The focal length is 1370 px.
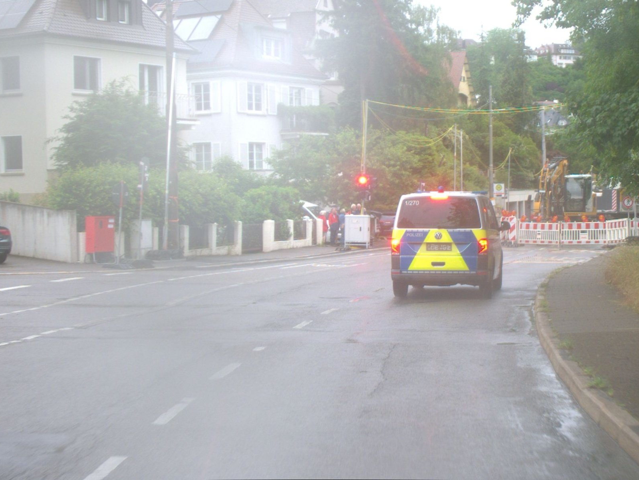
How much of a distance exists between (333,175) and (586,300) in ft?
131

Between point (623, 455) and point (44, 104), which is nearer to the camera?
point (623, 455)

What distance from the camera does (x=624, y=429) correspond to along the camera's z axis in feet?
30.5

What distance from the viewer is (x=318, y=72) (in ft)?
243

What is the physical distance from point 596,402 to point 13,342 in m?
8.33

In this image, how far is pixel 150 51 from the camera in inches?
2192

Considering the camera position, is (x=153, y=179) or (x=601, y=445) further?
(x=153, y=179)

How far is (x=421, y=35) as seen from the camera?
7879 cm

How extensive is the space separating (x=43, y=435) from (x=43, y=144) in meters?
43.3

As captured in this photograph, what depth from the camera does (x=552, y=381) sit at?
42.6 feet

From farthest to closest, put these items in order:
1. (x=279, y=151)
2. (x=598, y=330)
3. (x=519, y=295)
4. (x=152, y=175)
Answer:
(x=279, y=151), (x=152, y=175), (x=519, y=295), (x=598, y=330)

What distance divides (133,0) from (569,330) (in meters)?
42.0

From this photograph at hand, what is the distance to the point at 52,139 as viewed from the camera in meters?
51.5

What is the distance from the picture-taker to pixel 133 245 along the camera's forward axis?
38203 millimetres

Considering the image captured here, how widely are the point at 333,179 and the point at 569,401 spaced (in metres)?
50.8

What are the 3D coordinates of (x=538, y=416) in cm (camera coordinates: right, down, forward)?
(169, 135, 1054)

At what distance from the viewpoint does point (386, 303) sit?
23770 mm

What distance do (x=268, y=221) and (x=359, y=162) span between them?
38.2 ft

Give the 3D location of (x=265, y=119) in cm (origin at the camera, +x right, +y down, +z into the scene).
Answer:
(-277, -614, 7011)

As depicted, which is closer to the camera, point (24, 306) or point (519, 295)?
point (24, 306)

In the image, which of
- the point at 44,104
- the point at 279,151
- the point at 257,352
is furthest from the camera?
the point at 279,151

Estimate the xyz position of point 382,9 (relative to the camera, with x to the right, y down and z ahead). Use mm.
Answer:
(3554, -12998, 77779)

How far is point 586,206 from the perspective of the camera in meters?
57.8
